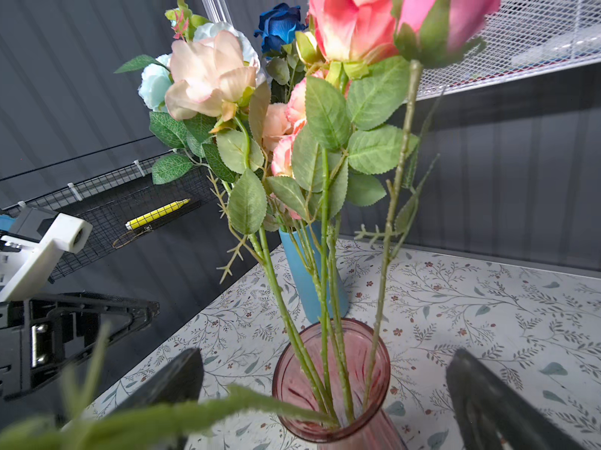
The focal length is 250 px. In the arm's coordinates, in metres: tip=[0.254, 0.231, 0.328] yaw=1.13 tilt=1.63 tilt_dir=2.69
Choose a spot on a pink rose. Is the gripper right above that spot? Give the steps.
Pink rose: at (355, 24)
Going straight down, the gripper lands: below the picture
Offset right in the picture ≈ 0.051 m
Offset up in the picture ≈ 0.116 m
Picture right, in the arm's axes = (cos(yaw), sin(yaw)) = (cos(1.13), sin(1.13)) = (0.427, 0.904)
Picture up, in the arm's axes = (-sin(yaw), cos(yaw)) = (-0.904, 0.427)
Move = offset right * picture right + offset up * picture up = 0.051 * (0.427, 0.904) + 0.116 * (-0.904, 0.427) = (-0.083, 0.096) m
New position = tip + move = (0.254, 0.231) + (-0.083, 0.096) = (0.171, 0.327) m
Length of the move = sqrt((-0.083)^2 + 0.096^2) = 0.127 m
Lined up (within 0.02 m)? 0.127 >= 0.02, so no
